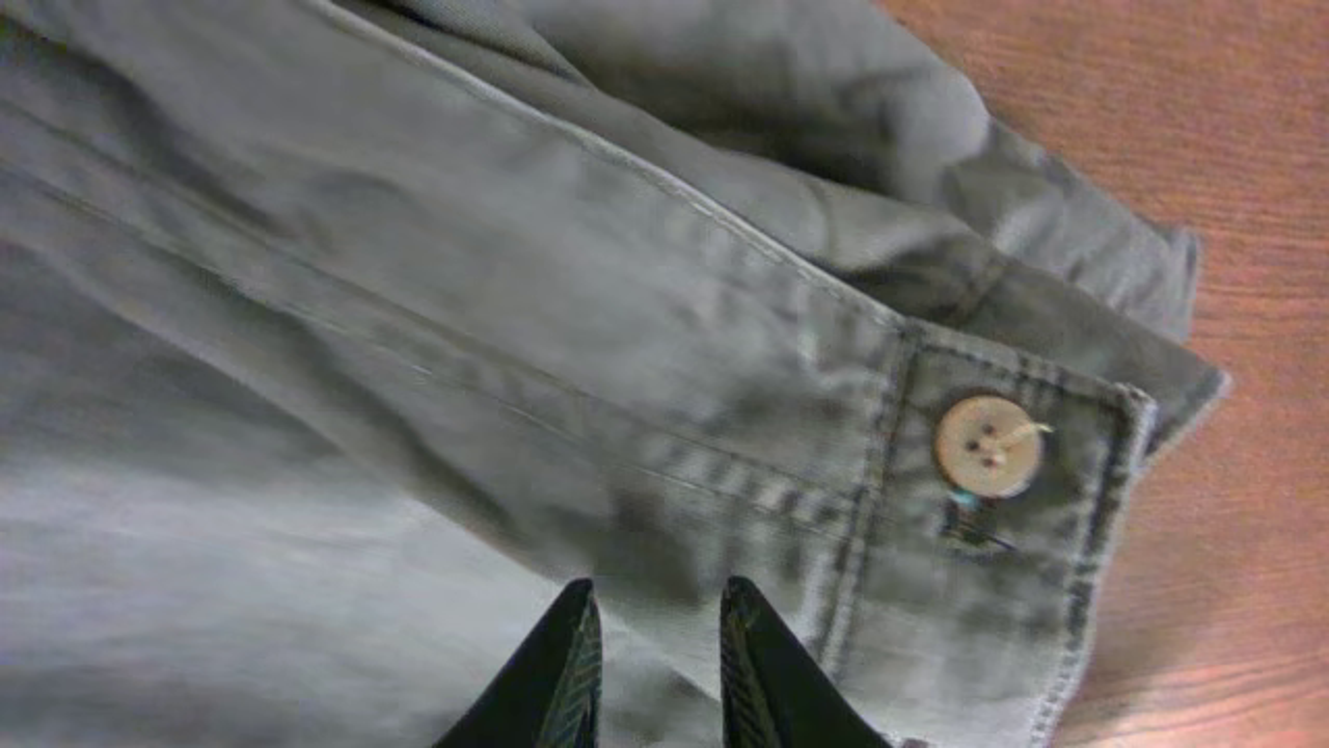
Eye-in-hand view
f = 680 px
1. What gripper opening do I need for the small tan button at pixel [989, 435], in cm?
around 1.6cm
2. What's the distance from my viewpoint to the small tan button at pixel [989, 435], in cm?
around 10.6cm
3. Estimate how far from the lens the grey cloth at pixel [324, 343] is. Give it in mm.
around 102mm
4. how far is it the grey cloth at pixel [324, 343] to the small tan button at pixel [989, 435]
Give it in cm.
around 10.4cm
